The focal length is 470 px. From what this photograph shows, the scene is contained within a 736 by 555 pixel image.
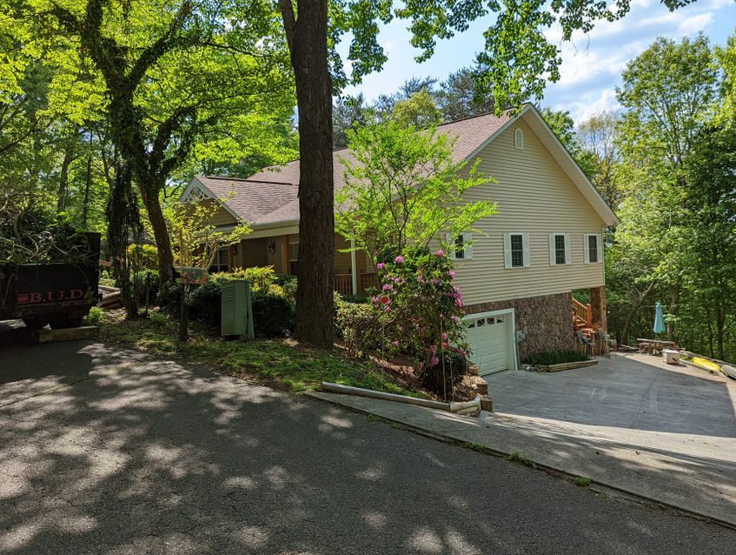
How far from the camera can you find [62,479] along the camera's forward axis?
342cm

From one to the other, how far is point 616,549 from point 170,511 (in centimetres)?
264

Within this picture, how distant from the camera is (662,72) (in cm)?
2290

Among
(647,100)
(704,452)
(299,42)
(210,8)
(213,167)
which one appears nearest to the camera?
(704,452)

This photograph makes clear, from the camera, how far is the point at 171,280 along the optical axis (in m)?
10.7

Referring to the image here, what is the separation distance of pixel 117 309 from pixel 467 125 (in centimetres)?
1255

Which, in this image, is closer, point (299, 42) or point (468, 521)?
point (468, 521)

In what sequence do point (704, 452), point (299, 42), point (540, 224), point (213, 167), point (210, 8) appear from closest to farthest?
1. point (704, 452)
2. point (299, 42)
3. point (210, 8)
4. point (540, 224)
5. point (213, 167)

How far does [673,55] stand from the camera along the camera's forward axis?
2249 cm

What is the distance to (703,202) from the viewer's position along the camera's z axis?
20514 mm

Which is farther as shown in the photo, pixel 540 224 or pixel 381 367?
pixel 540 224

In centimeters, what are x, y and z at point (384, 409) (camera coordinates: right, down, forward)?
(18, 137, 493)

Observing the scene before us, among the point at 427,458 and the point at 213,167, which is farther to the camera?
the point at 213,167

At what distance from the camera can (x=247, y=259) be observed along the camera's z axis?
19.5 metres

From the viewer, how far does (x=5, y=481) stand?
3402 millimetres

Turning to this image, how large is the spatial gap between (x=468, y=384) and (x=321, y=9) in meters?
7.20

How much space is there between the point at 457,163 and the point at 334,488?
10581mm

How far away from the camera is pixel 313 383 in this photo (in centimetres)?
574

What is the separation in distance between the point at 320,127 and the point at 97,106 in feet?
27.7

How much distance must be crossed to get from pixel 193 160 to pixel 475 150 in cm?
942

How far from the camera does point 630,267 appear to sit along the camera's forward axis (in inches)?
1031

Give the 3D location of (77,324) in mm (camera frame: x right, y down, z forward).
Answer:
(-5120, 820, 8549)

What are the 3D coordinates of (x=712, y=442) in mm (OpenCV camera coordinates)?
(5691, 2715, 7605)
